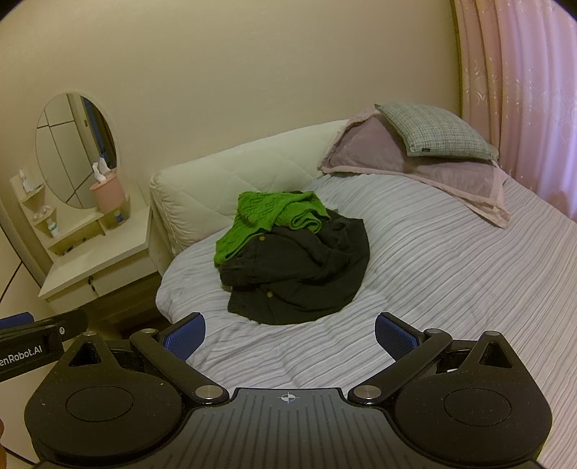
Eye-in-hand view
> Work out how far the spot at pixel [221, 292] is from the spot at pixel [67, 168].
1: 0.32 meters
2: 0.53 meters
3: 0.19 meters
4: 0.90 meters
4
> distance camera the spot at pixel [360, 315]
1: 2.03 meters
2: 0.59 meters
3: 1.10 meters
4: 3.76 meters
2
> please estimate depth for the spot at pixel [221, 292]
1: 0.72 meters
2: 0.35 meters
1
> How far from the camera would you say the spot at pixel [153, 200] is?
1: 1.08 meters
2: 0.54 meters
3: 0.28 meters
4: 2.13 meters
1
